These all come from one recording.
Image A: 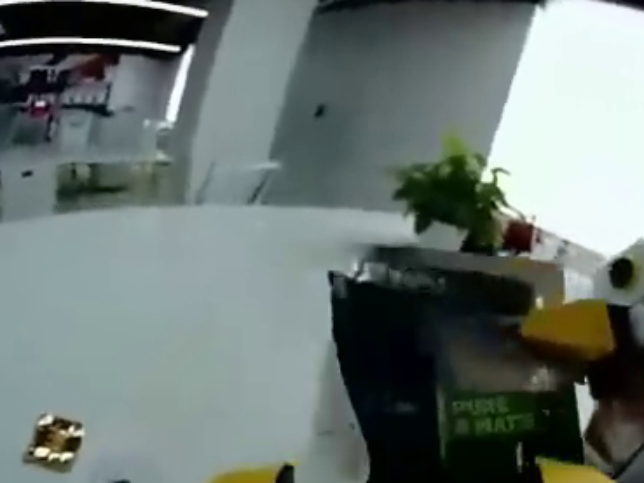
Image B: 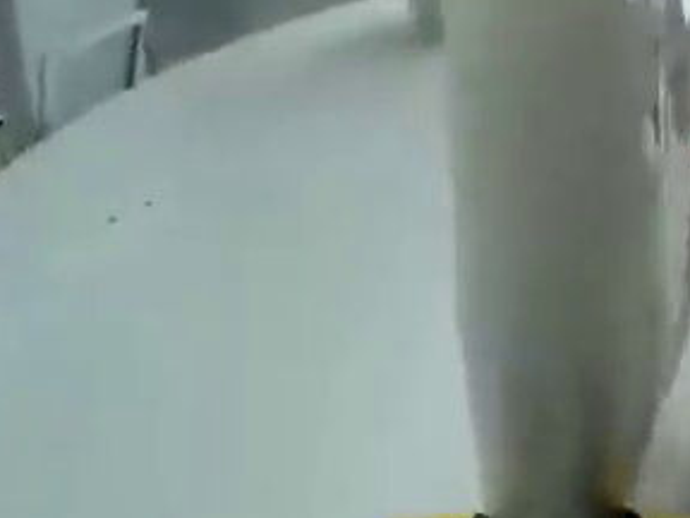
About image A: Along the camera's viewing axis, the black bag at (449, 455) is eleven centimetres out.
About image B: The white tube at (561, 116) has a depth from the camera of five centimetres.
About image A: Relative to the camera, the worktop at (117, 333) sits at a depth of forty-five centimetres.
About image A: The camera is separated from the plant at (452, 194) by one hundred one centimetres.
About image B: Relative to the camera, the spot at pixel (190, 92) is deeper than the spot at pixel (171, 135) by seventeen centimetres.
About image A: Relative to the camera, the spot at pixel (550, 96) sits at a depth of two hundred centimetres.
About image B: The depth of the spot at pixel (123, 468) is twenty centimetres.
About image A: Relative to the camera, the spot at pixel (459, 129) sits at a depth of two hundred forty-six centimetres.
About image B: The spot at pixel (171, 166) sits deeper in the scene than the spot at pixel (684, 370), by thirty-one centimetres.
